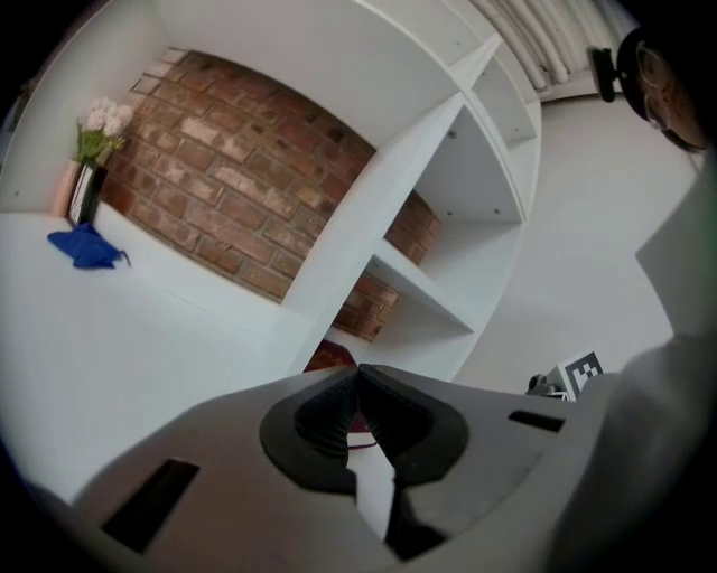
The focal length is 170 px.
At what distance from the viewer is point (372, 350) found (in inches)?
17.49

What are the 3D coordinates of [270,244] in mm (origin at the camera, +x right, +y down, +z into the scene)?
(-209, -97, 375)

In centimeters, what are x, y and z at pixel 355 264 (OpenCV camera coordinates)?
(-0.1, -1.6, 13.7)

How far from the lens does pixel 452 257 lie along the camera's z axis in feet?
1.213

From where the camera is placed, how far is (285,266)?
0.403 meters

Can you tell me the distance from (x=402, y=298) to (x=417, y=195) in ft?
1.090

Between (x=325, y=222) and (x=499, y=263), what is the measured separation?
399 mm

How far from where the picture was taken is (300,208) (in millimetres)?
380

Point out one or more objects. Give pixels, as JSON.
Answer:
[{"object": "book", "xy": [333, 356]}]

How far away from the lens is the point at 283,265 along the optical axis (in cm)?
40.1

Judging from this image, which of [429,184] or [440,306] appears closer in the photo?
[440,306]

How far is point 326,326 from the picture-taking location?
14.1cm

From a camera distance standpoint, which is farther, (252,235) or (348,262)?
(252,235)

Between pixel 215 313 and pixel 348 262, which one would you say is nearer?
pixel 348 262

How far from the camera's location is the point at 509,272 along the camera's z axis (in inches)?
9.89

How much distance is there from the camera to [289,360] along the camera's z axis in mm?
151

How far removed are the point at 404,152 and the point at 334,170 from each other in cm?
27.7

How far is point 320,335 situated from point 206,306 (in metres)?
0.310
